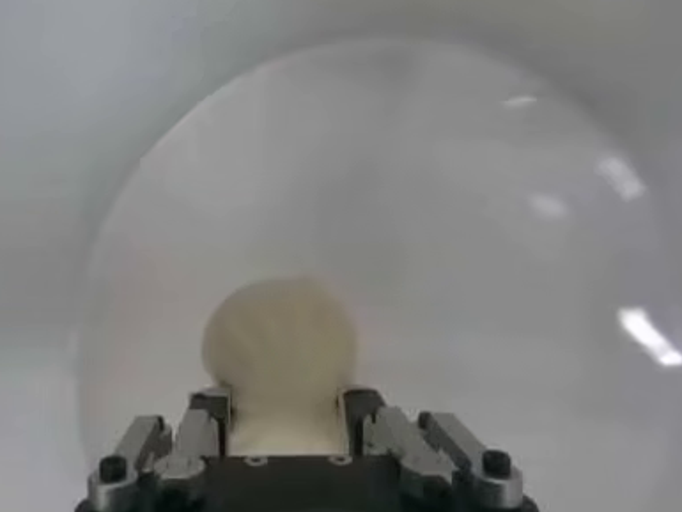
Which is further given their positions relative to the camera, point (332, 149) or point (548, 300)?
point (548, 300)

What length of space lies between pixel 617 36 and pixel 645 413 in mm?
206

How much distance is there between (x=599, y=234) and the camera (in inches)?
12.72

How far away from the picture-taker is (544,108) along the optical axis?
30.2 cm

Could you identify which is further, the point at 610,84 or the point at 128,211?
the point at 610,84

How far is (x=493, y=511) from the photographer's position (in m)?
0.147

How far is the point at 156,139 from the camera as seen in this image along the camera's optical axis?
283 millimetres

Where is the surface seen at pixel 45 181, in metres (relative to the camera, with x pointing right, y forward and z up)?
(-0.146, 0.271, 0.037)

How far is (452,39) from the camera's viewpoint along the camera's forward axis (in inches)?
12.56

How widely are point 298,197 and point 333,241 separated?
0.029 metres

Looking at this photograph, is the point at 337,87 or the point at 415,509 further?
the point at 337,87

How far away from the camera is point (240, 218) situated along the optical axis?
0.284 meters

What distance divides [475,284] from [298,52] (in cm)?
15.2

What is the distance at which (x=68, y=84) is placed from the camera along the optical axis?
10.70 inches

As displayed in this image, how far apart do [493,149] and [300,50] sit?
11.0 centimetres

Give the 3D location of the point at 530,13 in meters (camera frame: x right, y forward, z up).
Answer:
(0.099, 0.329, 0.129)

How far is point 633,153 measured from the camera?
347 mm
